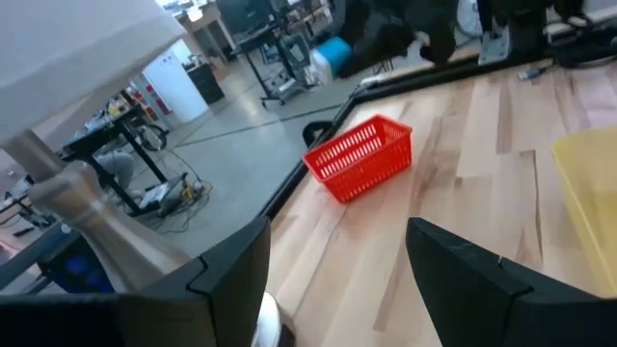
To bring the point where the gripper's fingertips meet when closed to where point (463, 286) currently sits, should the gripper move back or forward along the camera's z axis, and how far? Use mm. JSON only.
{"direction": "back", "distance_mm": 36}

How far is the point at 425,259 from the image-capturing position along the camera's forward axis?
3.59 inches

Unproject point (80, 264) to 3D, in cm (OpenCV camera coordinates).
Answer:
(-152.3, 58.3, 203.8)

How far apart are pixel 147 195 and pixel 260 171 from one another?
4.394 ft

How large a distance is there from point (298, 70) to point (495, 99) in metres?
3.65

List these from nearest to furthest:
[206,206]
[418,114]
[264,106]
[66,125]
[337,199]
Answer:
[66,125] < [337,199] < [418,114] < [206,206] < [264,106]

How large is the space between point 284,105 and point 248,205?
82.63 inches

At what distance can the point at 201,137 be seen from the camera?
4.59m

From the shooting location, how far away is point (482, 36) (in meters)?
0.61

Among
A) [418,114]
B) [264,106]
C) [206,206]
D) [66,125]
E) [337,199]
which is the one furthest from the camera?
[264,106]

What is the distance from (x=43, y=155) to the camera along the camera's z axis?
8.00 inches

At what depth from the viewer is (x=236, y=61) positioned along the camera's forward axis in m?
5.38

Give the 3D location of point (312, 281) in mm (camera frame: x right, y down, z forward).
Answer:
(2, 125, 369)

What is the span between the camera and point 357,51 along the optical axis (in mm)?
338

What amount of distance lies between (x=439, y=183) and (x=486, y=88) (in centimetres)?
26.8

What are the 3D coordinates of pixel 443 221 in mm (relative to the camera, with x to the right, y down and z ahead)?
(152, 51, 356)

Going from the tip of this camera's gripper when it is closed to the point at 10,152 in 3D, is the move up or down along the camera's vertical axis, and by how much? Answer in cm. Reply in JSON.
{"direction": "up", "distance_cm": 3.4}

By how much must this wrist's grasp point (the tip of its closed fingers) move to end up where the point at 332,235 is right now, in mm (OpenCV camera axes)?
(18, 61, 313)

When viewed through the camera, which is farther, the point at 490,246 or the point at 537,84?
the point at 537,84

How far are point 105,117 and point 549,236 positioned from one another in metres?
3.44

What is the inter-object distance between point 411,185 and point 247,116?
4.28 metres

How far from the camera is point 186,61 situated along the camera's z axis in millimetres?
4998

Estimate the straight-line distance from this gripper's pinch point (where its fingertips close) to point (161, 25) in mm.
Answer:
143

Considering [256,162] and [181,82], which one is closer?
[256,162]

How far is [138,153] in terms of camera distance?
123.20 inches

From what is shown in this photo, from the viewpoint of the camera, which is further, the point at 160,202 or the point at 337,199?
the point at 160,202

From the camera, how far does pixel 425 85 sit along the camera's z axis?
673 mm
